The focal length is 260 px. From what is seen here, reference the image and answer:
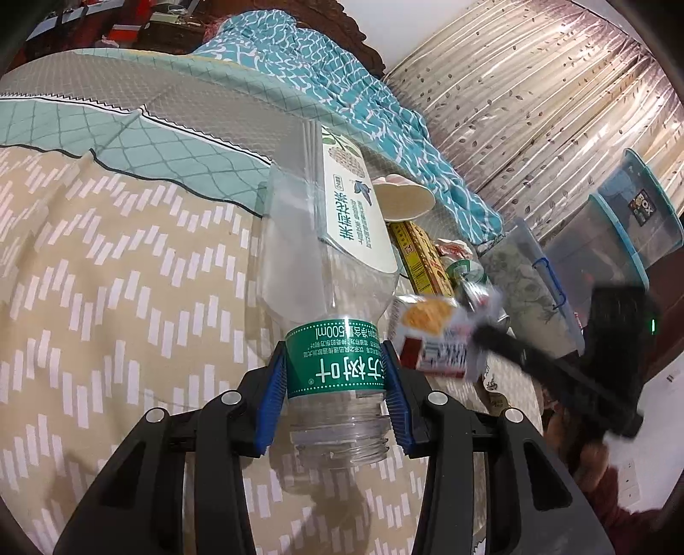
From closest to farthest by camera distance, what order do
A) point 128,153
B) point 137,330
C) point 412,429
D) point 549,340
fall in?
point 412,429 < point 137,330 < point 128,153 < point 549,340

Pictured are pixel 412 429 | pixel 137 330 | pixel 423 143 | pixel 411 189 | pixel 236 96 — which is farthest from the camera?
pixel 423 143

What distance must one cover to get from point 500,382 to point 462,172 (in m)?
1.528

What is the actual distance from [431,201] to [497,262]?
60.7 cm

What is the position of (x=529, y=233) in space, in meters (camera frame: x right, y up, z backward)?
(0.580, 0.160, -0.613)

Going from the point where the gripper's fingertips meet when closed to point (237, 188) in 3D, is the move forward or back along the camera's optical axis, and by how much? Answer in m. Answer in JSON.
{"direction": "forward", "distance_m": 0.047}

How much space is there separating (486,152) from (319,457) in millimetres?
1764

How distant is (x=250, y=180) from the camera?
19.3 centimetres

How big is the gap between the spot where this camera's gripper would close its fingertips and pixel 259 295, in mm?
53

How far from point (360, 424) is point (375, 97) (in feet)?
6.831

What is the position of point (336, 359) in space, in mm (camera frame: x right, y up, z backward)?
(1, -26, -93)

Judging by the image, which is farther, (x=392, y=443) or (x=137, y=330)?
(x=392, y=443)

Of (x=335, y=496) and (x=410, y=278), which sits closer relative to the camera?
(x=335, y=496)

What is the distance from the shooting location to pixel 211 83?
0.279 metres

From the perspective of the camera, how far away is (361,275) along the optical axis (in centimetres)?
10.7

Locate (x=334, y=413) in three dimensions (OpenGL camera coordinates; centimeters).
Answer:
(0.0, -4.5, -8.8)

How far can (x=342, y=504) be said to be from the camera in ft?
0.332

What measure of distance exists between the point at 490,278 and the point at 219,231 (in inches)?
31.94

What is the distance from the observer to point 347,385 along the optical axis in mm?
89

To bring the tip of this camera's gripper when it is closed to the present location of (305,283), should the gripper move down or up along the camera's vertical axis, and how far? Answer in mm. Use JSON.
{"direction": "up", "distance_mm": 36}

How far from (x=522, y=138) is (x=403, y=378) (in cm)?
172.8

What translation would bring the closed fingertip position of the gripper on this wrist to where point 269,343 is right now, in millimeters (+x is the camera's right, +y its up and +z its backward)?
(-34, 6, 0)

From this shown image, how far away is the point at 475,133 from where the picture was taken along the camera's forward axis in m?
1.319

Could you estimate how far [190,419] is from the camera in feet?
0.215

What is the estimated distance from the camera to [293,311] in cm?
10.8

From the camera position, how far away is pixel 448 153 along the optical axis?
4.930ft

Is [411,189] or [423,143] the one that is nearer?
[411,189]
